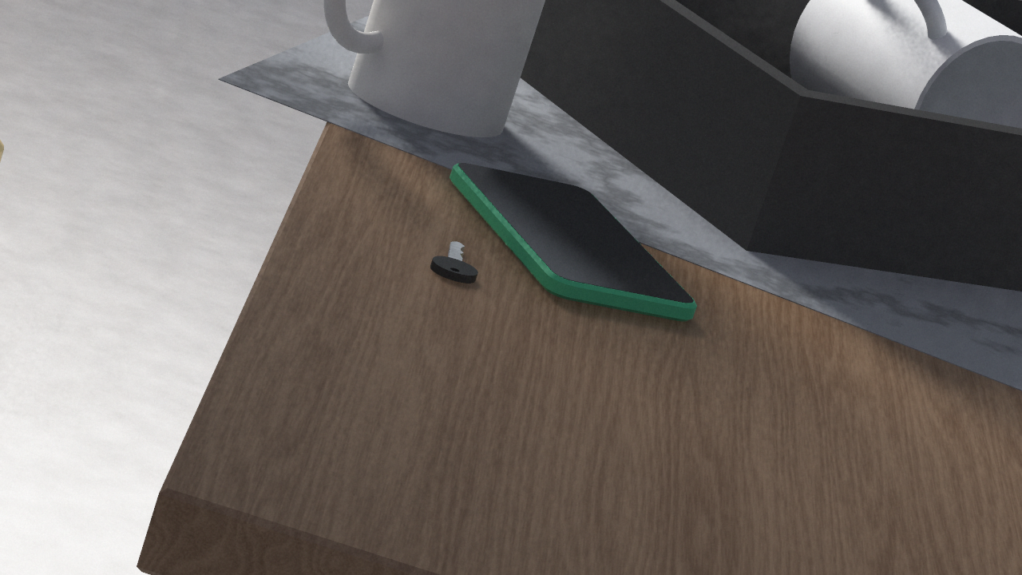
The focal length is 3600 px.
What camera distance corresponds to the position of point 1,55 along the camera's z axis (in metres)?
4.805

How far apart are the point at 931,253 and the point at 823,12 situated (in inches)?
9.13

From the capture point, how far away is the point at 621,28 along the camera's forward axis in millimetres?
1719

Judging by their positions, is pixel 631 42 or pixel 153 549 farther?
pixel 631 42

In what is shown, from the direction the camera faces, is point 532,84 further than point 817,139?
Yes

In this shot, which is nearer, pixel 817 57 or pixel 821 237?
pixel 821 237

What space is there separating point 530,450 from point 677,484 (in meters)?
0.056

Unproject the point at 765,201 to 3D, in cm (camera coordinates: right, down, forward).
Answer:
(11.4, -3.8, 160.7)

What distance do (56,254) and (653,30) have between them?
97.28 inches

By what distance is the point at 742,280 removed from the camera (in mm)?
1564

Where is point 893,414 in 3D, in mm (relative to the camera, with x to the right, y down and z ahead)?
(154, 51, 1447)

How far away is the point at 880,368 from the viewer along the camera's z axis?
1503 mm

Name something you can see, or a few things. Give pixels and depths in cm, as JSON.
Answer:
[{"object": "phone", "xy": [572, 243], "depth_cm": 150.4}]

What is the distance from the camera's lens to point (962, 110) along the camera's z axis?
1881 millimetres

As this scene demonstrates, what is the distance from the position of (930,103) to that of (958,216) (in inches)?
9.73

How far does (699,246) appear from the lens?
1595mm

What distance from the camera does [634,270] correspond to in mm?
1495

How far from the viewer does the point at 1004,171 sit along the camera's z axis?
1.664 m
